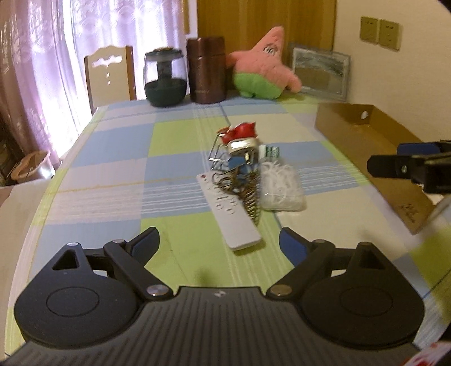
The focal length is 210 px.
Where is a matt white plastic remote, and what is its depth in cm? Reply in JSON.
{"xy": [230, 212], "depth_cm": 25.2}
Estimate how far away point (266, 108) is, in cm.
54.2
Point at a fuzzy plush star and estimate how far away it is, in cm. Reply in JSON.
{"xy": [262, 67], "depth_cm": 50.8}
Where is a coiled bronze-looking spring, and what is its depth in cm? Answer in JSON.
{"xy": [251, 201], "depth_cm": 27.2}
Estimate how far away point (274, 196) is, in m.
0.27
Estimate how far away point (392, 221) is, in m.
0.24
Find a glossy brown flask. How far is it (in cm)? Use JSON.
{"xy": [207, 70], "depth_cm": 51.3}
